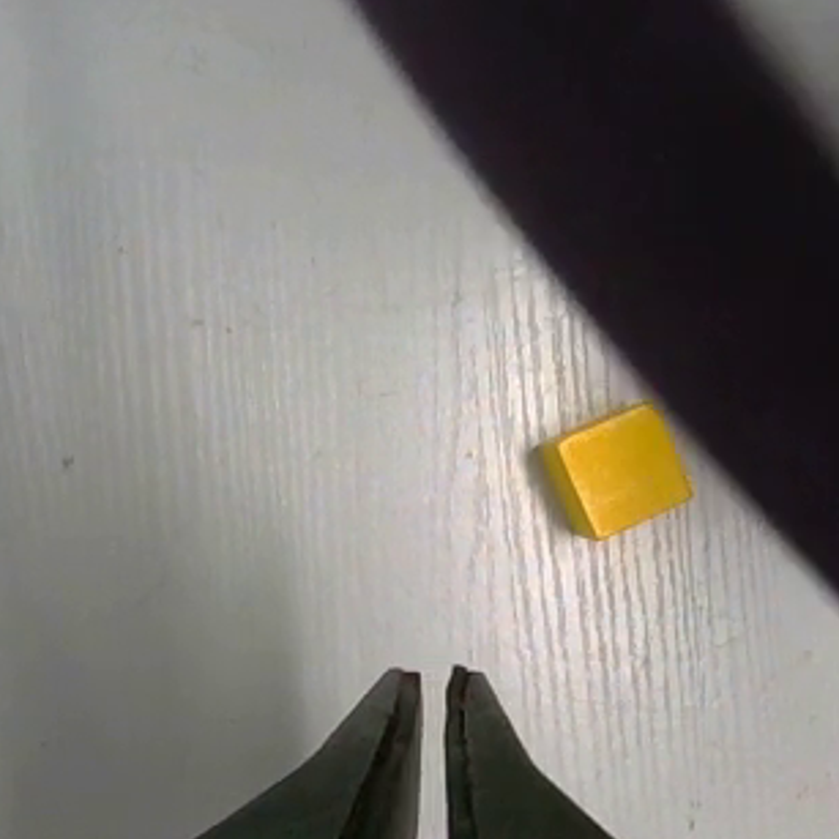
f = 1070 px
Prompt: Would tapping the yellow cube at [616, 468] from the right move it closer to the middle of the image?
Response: yes

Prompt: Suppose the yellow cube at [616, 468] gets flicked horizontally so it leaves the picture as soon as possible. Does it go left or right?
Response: right

